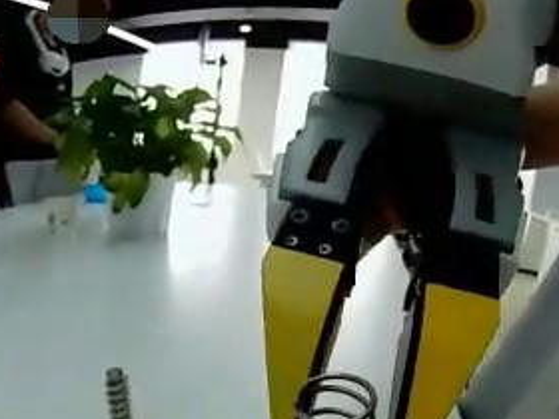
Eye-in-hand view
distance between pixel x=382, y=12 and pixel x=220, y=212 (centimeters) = 106
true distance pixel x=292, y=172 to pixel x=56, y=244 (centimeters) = 74
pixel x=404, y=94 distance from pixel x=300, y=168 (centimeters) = 5
